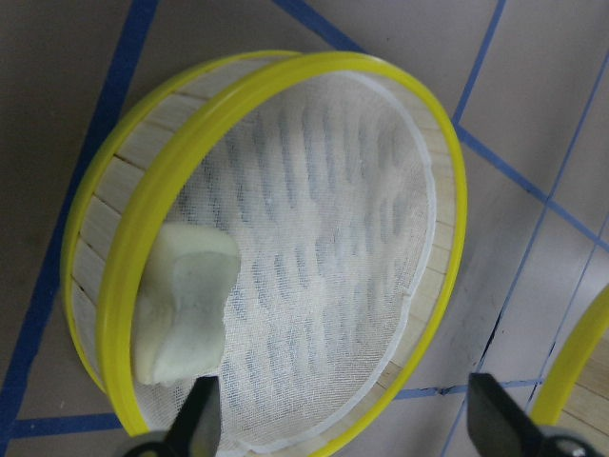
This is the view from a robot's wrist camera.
Estimate how far from the lens the spot at <40, 218> is. No need to be exact.
185 millimeters

Which of these is closer to the viewer: the spot at <137, 150> or the spot at <594, 53>?
the spot at <137, 150>

Tell me the distance from the camera to the spot at <457, 370>. No need to be exact.
489 millimeters

Give me the direct distance from the spot at <137, 150> to the spot at <324, 367>. No need to be exact.
185 millimeters

How much further away from here is the spot at <538, 364> than the spot at <324, 367>? No need to be exact.
370 millimeters

Compute the depth of the spot at <87, 332> in camera coordinates. No need to be exact.
173 millimeters

For the log: distance between the spot at <87, 332> and the spot at <40, 218>? No need to be exact.
53 millimeters

